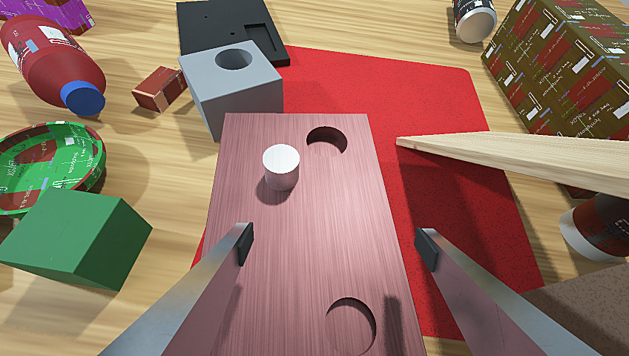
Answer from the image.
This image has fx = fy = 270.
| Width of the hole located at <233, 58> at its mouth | 3.7 centimetres |
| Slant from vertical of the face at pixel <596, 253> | 0 deg |
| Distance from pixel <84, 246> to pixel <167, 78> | 20.2 centimetres |
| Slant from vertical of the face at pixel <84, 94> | 0 deg |
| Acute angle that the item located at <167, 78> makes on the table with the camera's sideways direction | 71 deg |
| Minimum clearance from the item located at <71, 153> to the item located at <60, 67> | 1.1 centimetres |
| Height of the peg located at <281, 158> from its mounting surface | 2.0 centimetres |
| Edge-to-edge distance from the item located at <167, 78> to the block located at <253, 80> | 1.7 centimetres |
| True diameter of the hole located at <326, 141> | 3.2 centimetres |
